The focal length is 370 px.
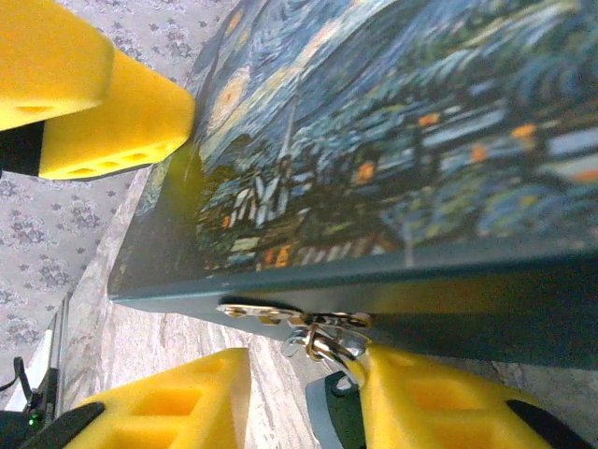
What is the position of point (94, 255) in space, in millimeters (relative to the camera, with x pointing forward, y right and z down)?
(576, -327, 51)

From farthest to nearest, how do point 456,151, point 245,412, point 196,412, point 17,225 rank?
1. point 17,225
2. point 245,412
3. point 196,412
4. point 456,151

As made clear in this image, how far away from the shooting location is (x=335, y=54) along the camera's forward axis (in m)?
0.072

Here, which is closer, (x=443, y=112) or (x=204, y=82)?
(x=443, y=112)

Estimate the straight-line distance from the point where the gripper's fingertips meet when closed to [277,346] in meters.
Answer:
0.074

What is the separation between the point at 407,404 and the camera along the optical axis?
0.063 metres

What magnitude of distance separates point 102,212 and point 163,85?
0.581 metres

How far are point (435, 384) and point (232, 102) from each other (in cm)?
8.9

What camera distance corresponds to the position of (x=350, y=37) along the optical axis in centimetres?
7.0

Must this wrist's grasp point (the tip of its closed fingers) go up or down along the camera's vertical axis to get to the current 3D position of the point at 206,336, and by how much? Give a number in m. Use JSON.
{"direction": "down", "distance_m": 0.031}

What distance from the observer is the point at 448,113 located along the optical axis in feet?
0.141

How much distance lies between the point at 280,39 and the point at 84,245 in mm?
643

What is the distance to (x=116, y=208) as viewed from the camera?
62.7 cm

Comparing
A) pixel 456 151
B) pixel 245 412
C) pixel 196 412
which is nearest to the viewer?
pixel 456 151

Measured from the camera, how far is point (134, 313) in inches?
13.02

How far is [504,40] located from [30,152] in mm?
122

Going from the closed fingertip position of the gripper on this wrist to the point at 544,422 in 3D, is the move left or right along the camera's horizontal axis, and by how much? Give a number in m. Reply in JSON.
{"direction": "right", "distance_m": 0.038}

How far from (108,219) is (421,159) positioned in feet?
2.224

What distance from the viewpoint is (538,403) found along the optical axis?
0.204ft

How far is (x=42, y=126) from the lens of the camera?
0.105 metres

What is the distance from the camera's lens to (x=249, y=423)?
15.7 centimetres

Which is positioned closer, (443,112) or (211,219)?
(443,112)

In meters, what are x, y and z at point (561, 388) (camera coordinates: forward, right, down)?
(0.082, 0.059, 0.037)

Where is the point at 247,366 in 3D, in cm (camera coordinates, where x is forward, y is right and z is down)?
(9.0, -1.3, 3.5)

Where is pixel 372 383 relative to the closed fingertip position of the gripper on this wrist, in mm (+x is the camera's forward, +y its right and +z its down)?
(-17, 14, -2)
